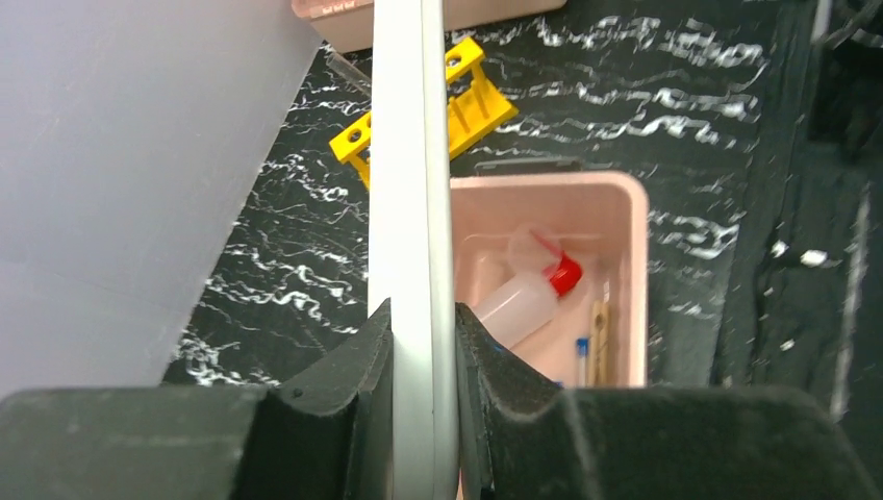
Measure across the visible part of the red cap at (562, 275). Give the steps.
Real size ~ 3.6 cm
Edge pixels: (553, 288), (575, 261)
Size in pixels = sqrt((575 - 553)**2 + (288 - 261)**2) = 35 px
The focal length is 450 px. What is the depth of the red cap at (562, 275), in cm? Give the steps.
Distance = focal length * real size / size in pixels = 450 * 3.6 / 35 = 46.3 cm
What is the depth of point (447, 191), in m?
0.12
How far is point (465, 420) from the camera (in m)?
0.11
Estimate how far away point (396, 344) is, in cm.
11.1
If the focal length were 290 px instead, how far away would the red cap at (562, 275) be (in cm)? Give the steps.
Distance = focal length * real size / size in pixels = 290 * 3.6 / 35 = 29.8 cm
